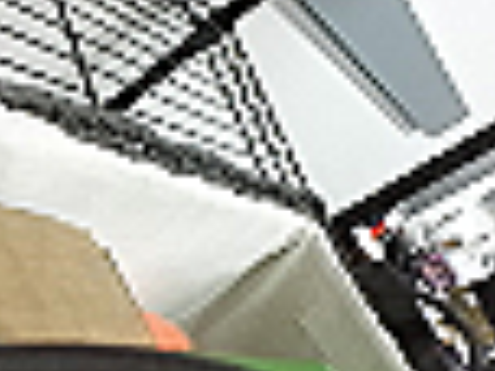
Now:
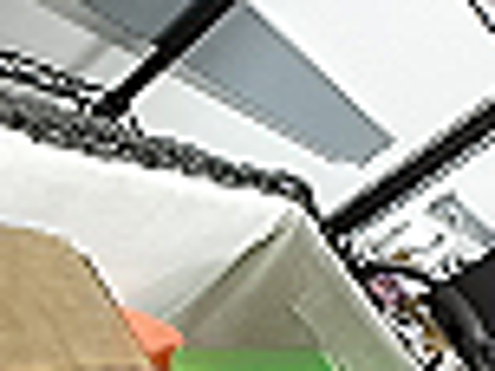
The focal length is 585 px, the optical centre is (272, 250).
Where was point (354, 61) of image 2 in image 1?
[450, 18]
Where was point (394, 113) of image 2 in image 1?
[478, 86]
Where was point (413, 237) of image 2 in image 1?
[464, 227]
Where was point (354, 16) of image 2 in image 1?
out of view
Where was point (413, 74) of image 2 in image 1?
out of view
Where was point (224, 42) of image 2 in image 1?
out of view
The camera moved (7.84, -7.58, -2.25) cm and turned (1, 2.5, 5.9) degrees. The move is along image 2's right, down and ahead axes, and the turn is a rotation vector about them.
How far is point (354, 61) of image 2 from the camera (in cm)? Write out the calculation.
Same point in image 1: (450, 18)
Lens distortion: small
With the camera's turn undone = (450, 18) rotated by (-1, -2.5, -5.9) degrees = (398, 17)
Disparity in x = 398 - 354 = 44 px
Pixels from centre = 398 - 272 = 126 px
Depth = (focal length * move right - pixels from centre * move ahead) / disparity = (585 * 7.84 - 126 * (-2.25)) / 44 = (4586.4 - (-283.5)) / 44 = 4869.9 / 44 = 110.7 cm
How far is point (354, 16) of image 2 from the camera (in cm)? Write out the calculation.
Same point in image 1: out of view, so can't triangulate
Estimated depth: about 97.2 cm
